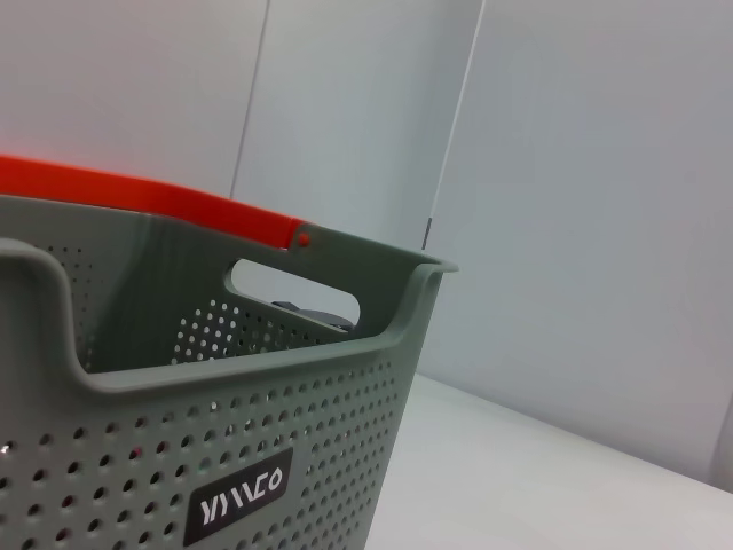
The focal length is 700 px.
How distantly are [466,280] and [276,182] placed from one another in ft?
1.136

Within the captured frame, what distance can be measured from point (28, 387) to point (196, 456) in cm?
7.2

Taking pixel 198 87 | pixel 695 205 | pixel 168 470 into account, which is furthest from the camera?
pixel 695 205

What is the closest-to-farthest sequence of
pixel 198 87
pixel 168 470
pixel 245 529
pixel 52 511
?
1. pixel 52 511
2. pixel 168 470
3. pixel 245 529
4. pixel 198 87

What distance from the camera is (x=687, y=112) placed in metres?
0.774

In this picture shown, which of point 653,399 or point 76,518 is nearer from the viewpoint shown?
point 76,518

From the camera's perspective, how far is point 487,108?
0.875 metres

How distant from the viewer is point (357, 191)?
0.756 metres

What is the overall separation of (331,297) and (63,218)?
14.03 inches

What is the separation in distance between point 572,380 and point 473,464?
0.848 ft

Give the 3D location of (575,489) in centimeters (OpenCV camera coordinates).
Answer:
(19.4, 18.9, 63.1)

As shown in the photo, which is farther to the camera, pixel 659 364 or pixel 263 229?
pixel 659 364

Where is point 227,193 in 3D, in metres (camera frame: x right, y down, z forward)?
(-0.110, -0.073, 0.585)

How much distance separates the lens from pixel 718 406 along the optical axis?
77.1 cm

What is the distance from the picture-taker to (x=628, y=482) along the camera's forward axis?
26.98 inches

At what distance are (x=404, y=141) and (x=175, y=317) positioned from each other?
0.407 meters

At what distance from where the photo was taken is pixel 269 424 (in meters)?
0.264

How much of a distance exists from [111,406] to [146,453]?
25mm

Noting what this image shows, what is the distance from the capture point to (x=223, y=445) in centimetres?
24.4

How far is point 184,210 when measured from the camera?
50.4 cm

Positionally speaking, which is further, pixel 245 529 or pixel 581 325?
pixel 581 325

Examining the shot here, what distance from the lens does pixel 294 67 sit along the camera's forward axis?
620 mm

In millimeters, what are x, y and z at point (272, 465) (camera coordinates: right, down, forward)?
(-34, 73, 274)
